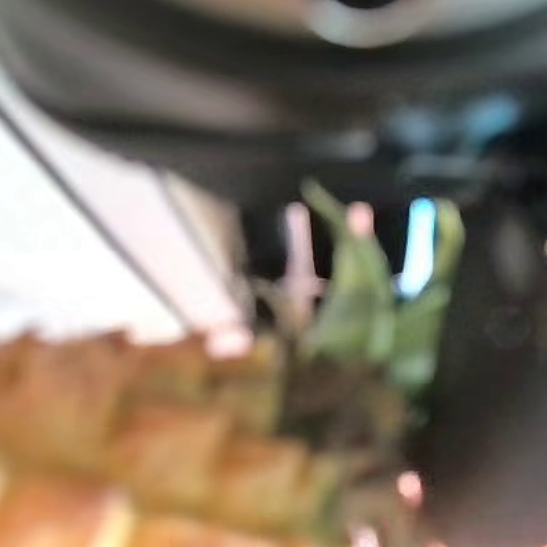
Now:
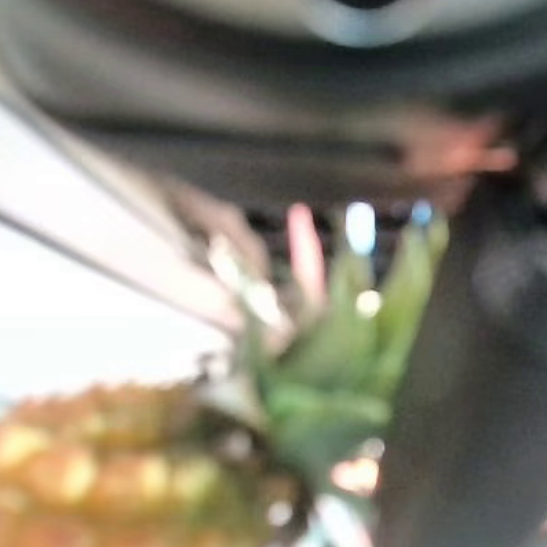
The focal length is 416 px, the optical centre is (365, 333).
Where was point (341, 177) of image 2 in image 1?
on the gripper
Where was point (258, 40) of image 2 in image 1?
on the gripper
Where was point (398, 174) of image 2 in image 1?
on the gripper
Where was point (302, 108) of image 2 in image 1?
on the gripper
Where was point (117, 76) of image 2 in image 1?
on the gripper
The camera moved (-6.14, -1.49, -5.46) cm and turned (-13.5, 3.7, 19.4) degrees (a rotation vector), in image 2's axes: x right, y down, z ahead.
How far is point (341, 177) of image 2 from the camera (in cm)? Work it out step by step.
Same point in image 1: it moves with the camera, so can't triangulate
Depth ≈ 6.1 cm
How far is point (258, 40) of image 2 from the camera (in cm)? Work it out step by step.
Same point in image 1: it moves with the camera, so can't triangulate
Depth ≈ 4.0 cm
